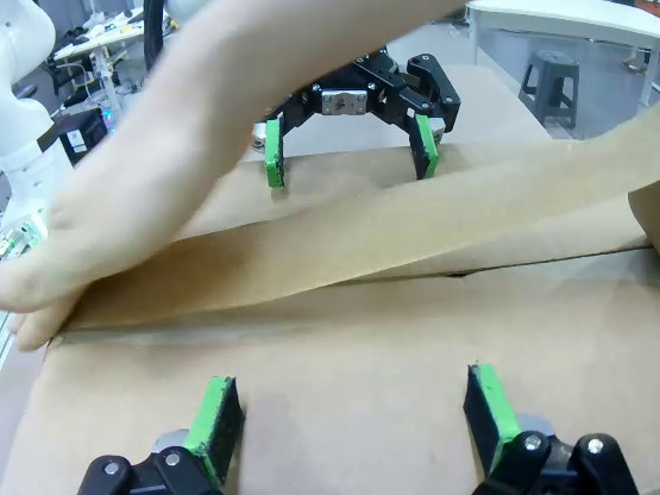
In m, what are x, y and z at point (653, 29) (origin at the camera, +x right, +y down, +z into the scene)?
(1.207, -0.828, 1.137)

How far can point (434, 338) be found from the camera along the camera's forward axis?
164mm

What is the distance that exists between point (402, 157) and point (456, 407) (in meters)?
0.20

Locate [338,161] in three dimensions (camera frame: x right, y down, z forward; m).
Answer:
(0.006, -0.061, 0.302)

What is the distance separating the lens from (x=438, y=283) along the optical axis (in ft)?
0.66

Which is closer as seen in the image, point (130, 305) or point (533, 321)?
point (533, 321)

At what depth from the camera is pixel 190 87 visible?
0.15 meters

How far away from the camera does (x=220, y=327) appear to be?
194mm

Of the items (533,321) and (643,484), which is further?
(533,321)

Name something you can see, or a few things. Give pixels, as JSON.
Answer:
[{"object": "brown tape strip", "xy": [426, 231]}]

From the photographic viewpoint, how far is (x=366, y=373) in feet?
0.51

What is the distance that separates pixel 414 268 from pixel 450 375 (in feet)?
0.23

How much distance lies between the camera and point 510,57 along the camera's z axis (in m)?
2.92

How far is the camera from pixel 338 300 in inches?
7.86

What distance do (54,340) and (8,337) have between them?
46.3 cm

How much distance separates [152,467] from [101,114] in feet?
7.07

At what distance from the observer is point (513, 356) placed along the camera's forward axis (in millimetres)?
153

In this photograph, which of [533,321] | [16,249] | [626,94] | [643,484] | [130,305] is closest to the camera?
[643,484]
